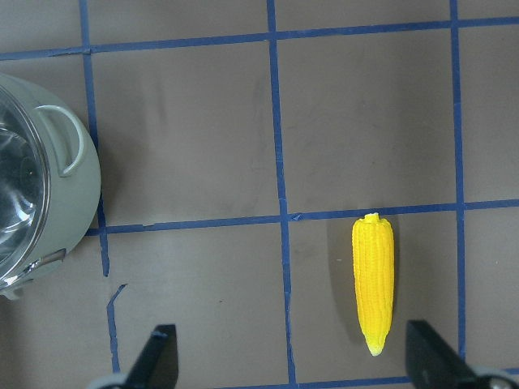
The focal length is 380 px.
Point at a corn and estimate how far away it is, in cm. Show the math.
Location: (371, 235)
Opposite edges: (373, 213), (373, 355)
Apparent size = 355 - 213 = 142 px
True size ≈ 18.7 cm
Depth = focal length × true size / apparent size = 380 × 18.7 / 142 = 50.0 cm
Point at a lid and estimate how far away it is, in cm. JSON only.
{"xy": [24, 185], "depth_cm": 46.4}
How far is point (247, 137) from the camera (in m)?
0.494
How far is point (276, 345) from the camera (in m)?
0.518
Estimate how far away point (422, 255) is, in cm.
50.6
